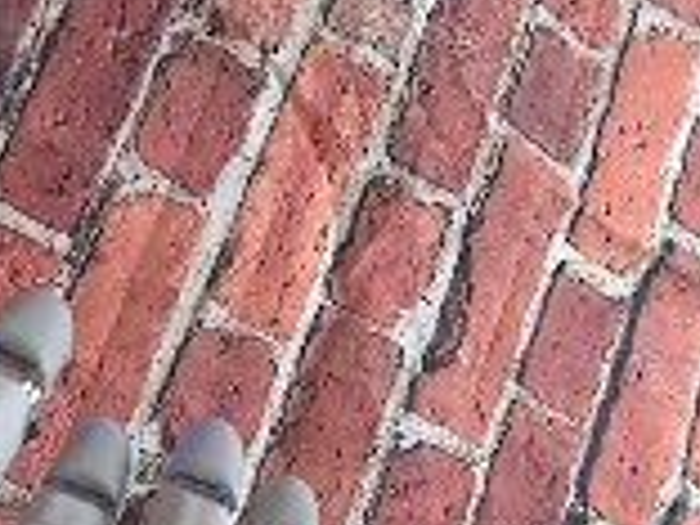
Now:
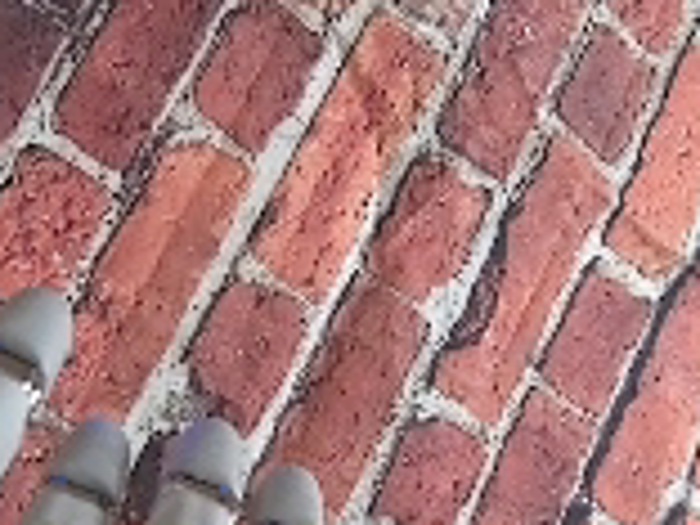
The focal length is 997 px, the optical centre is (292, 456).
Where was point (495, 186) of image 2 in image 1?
[453, 201]
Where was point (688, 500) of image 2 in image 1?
[685, 495]
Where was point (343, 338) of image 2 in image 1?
[315, 375]
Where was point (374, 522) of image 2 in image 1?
out of view
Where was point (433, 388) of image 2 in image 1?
[413, 414]
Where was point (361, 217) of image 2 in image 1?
[320, 249]
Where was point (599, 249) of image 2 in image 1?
[565, 251]
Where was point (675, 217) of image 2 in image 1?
[637, 210]
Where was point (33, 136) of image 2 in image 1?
out of view
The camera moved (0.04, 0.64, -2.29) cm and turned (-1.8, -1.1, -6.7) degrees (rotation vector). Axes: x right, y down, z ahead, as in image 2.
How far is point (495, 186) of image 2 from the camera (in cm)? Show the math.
In image 1: (453, 201)
Lens distortion: small, but non-square pixels can throw off triangulation
Estimated depth ≈ 66.5 cm
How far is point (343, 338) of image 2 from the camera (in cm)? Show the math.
In image 1: (315, 375)
Lens distortion: small, but non-square pixels can throw off triangulation
Estimated depth ≈ 63.6 cm
